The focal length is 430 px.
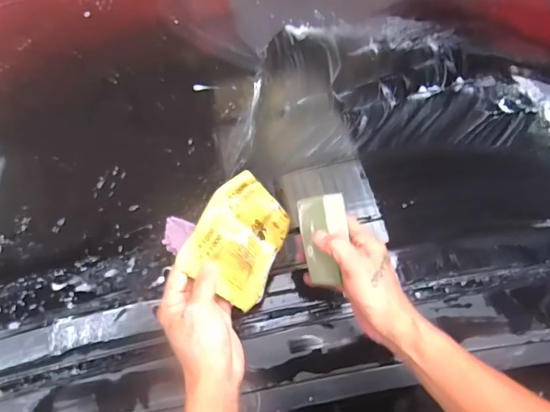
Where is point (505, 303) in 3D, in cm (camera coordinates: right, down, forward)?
(31.3, 13.3, 58.7)

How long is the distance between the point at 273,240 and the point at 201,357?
0.182m

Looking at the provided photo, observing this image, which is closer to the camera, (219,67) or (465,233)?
(465,233)

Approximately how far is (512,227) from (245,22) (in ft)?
2.105

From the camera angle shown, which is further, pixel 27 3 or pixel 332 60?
pixel 27 3

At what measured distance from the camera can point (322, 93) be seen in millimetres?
776

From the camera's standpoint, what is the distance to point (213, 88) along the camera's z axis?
78.7 cm

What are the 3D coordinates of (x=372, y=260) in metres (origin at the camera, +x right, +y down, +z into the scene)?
(0.098, 0.055, 0.432)

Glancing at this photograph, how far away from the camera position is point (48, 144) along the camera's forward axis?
72.6 cm

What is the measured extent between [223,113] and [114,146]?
7.61 inches

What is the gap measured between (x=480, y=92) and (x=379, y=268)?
0.529 metres

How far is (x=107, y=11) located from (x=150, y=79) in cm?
28.7

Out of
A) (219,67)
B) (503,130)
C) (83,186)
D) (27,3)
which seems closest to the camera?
(83,186)

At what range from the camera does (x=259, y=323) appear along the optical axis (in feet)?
1.942

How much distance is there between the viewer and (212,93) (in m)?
0.780

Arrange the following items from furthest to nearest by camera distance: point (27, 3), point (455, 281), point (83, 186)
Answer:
1. point (27, 3)
2. point (83, 186)
3. point (455, 281)

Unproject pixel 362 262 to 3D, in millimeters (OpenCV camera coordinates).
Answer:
(87, 56, 426)

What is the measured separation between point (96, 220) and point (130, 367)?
0.228 m

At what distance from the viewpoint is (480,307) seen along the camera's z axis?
585 millimetres

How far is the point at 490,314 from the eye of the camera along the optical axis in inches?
22.86

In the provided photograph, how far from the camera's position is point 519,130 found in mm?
742

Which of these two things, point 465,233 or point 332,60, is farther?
point 332,60

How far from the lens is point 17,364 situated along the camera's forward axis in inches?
21.85
